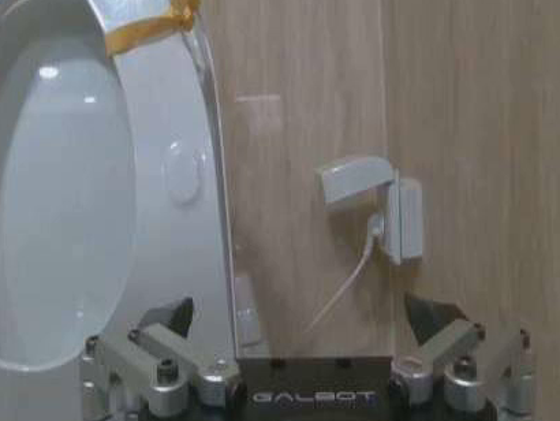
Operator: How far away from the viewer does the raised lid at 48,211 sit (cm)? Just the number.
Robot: 49.5
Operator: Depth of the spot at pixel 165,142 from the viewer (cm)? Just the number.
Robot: 42.6
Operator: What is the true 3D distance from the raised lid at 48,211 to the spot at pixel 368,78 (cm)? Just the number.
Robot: 50.9
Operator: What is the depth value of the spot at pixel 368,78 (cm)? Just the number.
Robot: 74.4
